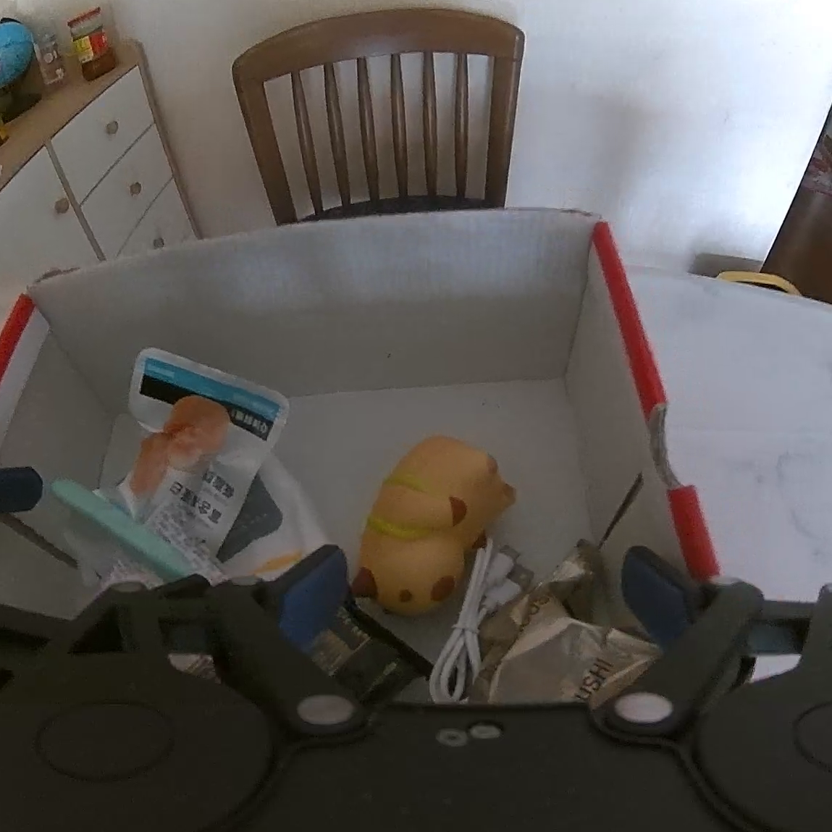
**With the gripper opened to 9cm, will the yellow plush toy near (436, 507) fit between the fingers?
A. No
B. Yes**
B

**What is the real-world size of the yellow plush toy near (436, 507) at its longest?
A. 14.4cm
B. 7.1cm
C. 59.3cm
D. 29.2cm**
B

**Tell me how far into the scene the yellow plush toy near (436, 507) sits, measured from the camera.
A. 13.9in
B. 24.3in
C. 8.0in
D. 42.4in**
C

